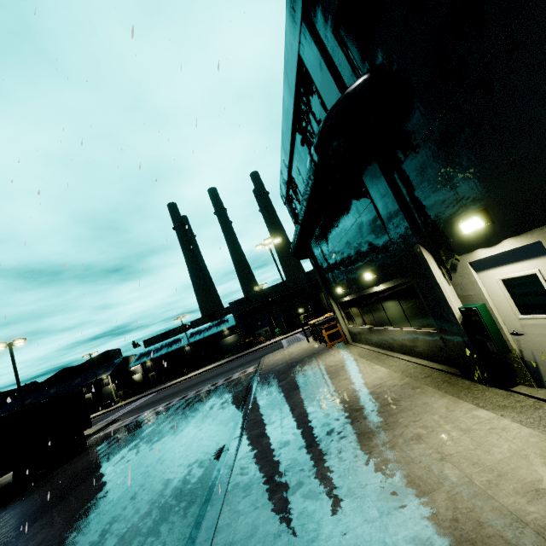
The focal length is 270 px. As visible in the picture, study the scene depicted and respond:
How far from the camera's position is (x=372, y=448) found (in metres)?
4.99

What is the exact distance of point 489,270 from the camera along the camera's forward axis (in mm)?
4984

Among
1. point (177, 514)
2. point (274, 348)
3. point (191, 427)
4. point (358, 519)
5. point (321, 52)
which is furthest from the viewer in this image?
point (274, 348)

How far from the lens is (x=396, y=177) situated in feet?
21.1

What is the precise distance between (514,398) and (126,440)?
18376mm

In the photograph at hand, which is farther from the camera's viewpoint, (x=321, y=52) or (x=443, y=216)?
(x=321, y=52)

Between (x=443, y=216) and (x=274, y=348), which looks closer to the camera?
(x=443, y=216)

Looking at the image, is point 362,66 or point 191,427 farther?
point 191,427

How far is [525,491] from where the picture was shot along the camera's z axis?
9.98 ft

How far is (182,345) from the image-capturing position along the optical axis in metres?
56.7

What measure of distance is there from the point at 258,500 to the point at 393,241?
22.0ft

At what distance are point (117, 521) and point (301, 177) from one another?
1394 cm

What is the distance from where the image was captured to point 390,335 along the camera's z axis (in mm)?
10461

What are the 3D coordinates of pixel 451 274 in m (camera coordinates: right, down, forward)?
(3.84, 0.03, 5.87)

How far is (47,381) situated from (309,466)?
7133cm

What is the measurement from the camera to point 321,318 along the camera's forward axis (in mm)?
21453

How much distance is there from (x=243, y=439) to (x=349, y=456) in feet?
13.0

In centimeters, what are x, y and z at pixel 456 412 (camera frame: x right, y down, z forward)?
(338, 257, 502)

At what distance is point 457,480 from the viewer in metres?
3.55

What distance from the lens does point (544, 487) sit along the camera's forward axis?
3002mm

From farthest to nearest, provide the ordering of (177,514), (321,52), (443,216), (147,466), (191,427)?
(191,427), (147,466), (321,52), (177,514), (443,216)

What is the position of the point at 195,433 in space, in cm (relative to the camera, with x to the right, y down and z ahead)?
(-325, 677, 1149)

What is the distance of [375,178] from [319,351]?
12.7 meters
